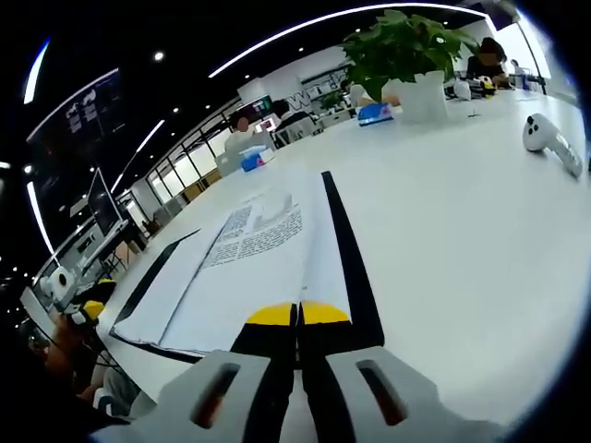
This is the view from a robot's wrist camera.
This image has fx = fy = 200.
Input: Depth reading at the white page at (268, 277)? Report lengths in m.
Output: 0.171 m
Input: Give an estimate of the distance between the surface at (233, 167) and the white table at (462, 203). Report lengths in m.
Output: 1.387 m
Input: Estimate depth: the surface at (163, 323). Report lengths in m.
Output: 0.165 m
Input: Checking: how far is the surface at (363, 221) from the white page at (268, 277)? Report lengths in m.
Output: 0.103 m
